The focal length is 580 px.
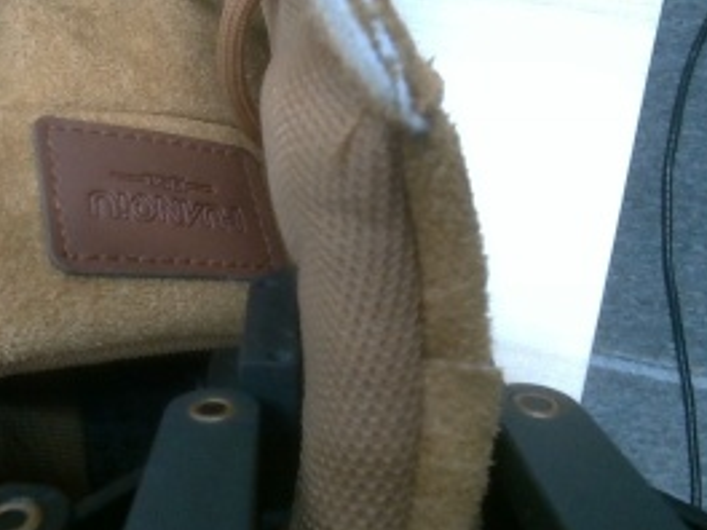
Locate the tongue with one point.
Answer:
(12, 183)

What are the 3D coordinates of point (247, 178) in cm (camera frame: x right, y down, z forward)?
(-1.9, -1.5, 10.0)

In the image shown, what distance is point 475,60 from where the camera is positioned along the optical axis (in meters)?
0.192

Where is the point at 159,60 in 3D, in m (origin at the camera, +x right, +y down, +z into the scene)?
(-0.039, -0.041, 0.113)

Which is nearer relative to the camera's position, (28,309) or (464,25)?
(28,309)

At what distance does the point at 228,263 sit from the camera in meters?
0.104

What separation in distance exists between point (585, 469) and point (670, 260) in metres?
0.769

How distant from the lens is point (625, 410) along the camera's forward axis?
0.762 m

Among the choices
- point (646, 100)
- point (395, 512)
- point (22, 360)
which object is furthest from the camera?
point (646, 100)

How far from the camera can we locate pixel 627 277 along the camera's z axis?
2.477ft

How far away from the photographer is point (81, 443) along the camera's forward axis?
90 millimetres

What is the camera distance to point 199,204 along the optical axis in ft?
0.321

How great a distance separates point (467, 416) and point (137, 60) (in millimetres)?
94

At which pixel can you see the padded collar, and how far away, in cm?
(376, 303), 6.1 cm

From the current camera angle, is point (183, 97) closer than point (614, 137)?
Yes

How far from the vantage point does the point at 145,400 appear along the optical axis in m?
0.094

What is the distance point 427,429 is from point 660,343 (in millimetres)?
791

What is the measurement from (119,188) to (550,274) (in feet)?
0.461

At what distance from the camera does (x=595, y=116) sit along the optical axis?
0.194 meters
